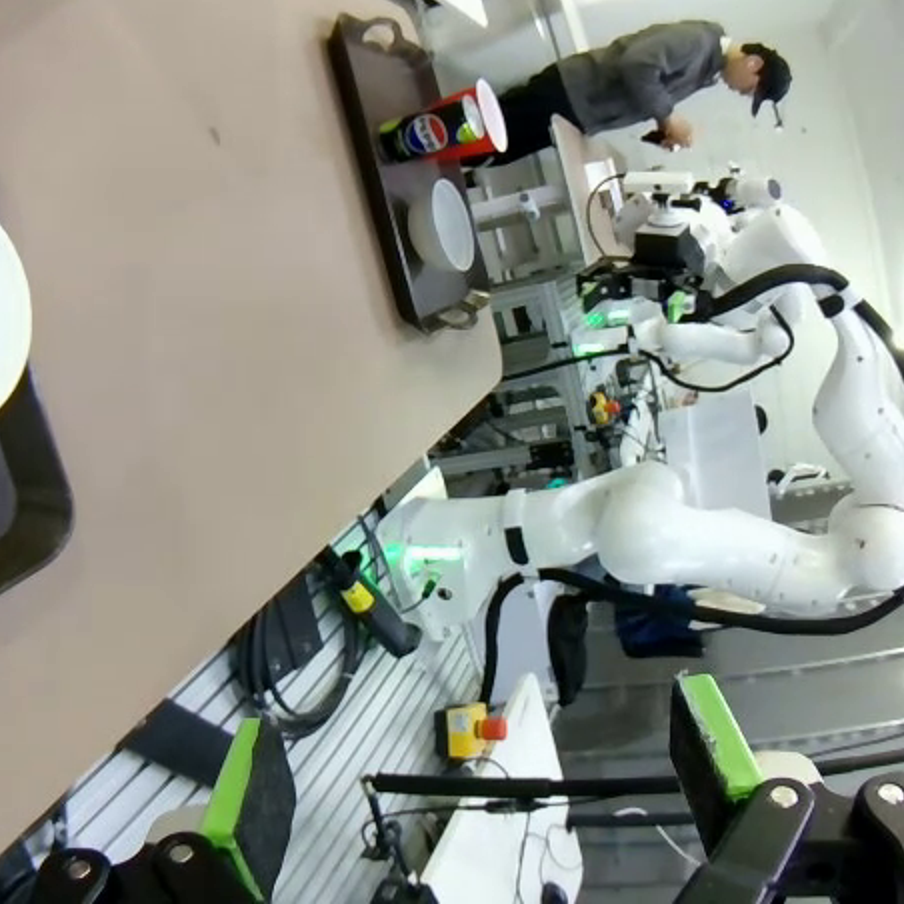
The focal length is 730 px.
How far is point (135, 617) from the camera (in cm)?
40.3
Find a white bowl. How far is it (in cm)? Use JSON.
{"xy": [441, 233], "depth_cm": 88.1}
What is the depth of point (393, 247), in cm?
77.1
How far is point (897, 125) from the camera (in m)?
3.36
